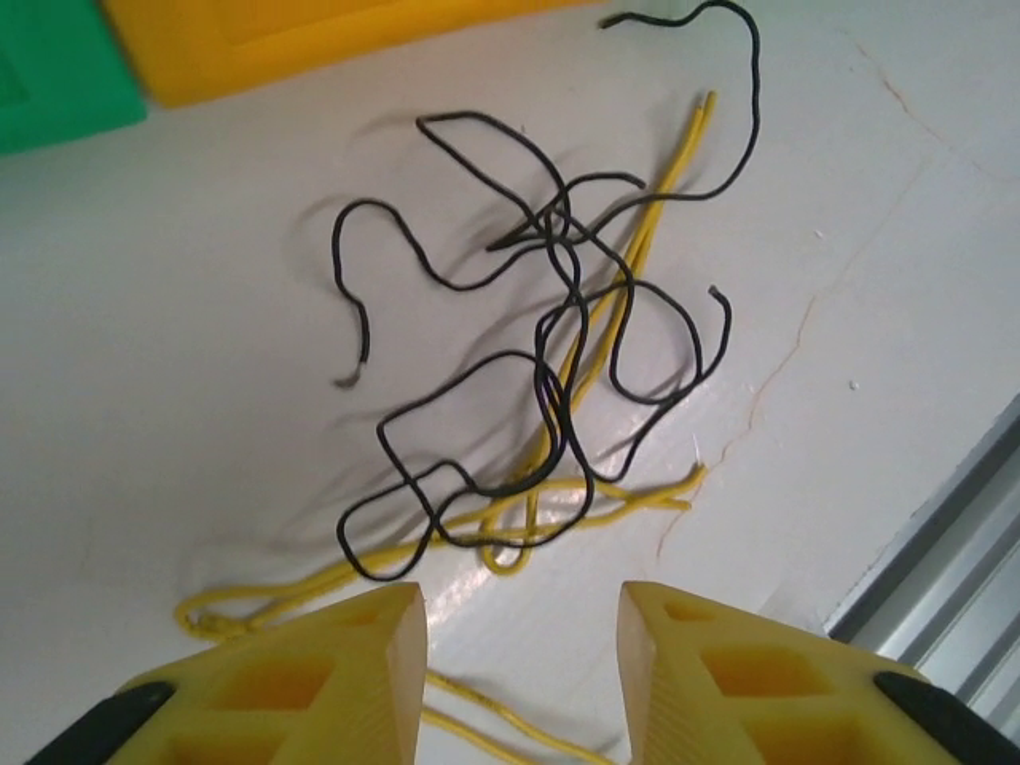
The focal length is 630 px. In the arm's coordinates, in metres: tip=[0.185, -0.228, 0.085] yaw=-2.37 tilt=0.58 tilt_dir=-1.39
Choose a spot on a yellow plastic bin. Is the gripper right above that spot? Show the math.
Yellow plastic bin: pixel (196, 48)
Where the gripper would land: (433, 530)
Offset right in the image: about -0.048 m
Offset up in the image: about 0.094 m
Image right, in the arm's axes = (cos(yaw), sin(yaw)) = (cos(-2.37), sin(-2.37)) = (-0.717, -0.697)
Image up, in the arm's axes = (-sin(yaw), cos(yaw)) = (0.697, -0.717)
Move = offset right * image right + offset up * image up = -0.048 * (-0.717, -0.697) + 0.094 * (0.697, -0.717) = (0.100, -0.034) m
New position = tip + move = (0.185, -0.228) + (0.100, -0.034) = (0.285, -0.262) m
Length of the move = sqrt(0.100^2 + (-0.034)^2) = 0.106 m
Lined up (within 0.02 m)? 0.106 >= 0.02, so no
